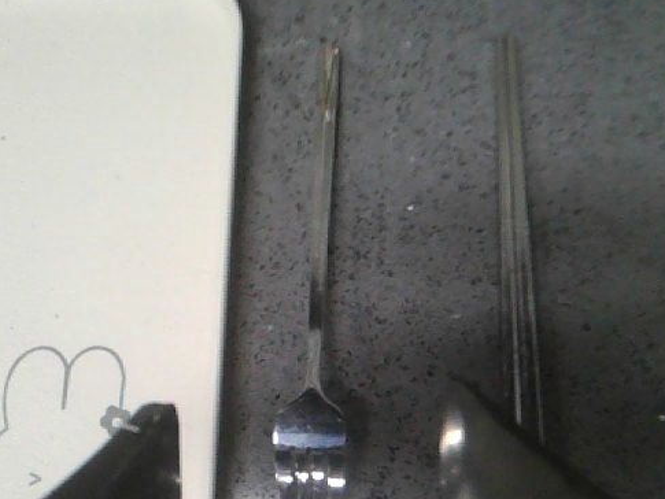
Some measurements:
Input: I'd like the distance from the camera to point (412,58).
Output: 10.6 in
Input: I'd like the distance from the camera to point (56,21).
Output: 11.3 in
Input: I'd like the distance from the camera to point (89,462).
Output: 3.5 in
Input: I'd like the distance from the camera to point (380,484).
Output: 9.2 in
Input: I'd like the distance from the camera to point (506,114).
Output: 10.2 in
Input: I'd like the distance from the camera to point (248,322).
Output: 9.9 in
